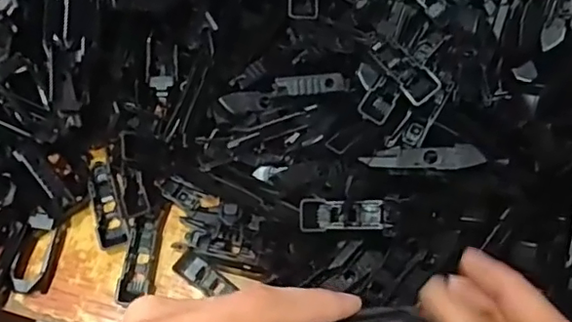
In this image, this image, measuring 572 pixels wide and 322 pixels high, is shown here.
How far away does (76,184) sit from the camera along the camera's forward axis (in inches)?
14.75

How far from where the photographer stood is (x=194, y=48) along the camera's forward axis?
38.2cm

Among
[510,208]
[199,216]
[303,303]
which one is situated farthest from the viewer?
[199,216]

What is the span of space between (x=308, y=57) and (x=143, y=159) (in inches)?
4.75

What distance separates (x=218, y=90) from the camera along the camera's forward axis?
0.370 meters

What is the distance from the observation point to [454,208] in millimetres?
321

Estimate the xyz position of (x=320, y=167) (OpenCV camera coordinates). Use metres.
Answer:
(0.020, 0.004, 0.345)

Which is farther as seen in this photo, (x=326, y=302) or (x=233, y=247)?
(x=233, y=247)

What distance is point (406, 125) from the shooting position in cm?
33.6

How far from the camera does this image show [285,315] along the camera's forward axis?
0.205m

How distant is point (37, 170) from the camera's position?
0.351 metres

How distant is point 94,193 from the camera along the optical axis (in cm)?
37.7

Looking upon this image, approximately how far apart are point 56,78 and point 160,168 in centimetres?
8.1

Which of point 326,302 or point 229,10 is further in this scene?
point 229,10

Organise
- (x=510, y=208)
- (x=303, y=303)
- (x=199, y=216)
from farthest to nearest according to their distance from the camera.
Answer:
(x=199, y=216)
(x=510, y=208)
(x=303, y=303)

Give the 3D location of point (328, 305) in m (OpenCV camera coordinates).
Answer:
(0.016, 0.054, 0.214)

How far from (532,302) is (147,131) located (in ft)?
0.802

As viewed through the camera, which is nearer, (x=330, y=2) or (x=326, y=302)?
(x=326, y=302)

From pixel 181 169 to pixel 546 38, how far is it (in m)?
0.231

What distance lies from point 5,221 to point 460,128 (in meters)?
0.280

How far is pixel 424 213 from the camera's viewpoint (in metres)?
0.324

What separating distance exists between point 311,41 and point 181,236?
0.150 metres

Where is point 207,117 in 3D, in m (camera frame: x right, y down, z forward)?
(-0.050, -0.028, 0.371)
